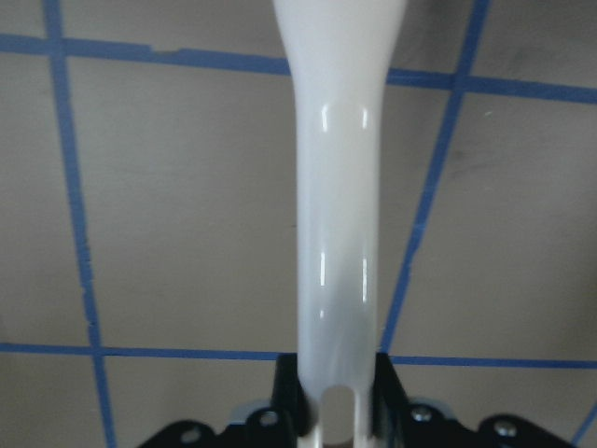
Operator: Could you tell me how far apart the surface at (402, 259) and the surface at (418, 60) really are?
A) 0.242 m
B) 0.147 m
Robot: B)
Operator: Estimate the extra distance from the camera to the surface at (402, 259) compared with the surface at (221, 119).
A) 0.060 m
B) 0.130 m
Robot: A)
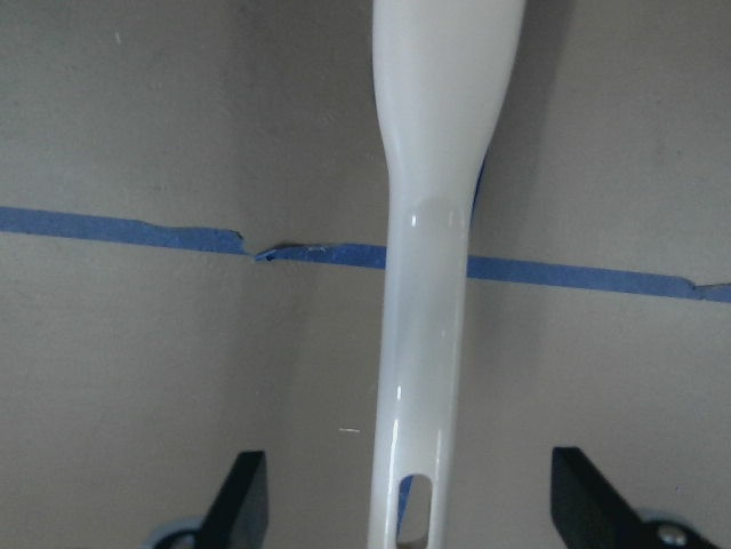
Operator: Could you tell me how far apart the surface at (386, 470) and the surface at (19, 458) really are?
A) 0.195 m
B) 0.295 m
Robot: A)
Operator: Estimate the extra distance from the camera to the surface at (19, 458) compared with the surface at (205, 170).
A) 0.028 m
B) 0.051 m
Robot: B)
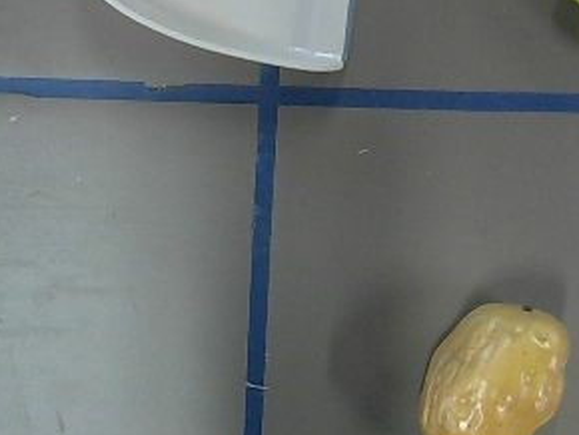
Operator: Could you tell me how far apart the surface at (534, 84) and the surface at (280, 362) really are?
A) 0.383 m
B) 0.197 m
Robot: B)
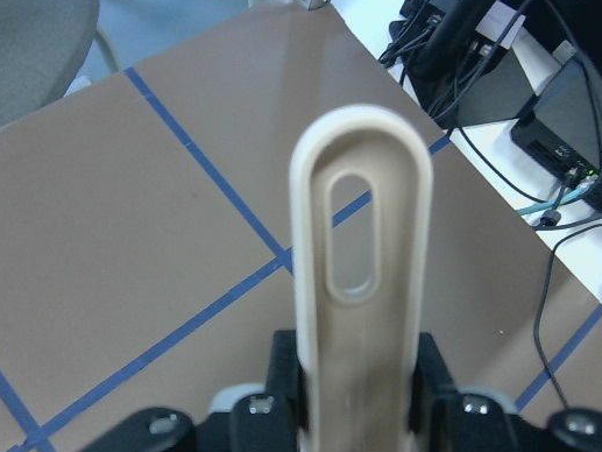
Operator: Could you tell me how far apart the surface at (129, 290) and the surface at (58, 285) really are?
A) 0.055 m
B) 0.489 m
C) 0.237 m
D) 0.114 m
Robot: A)
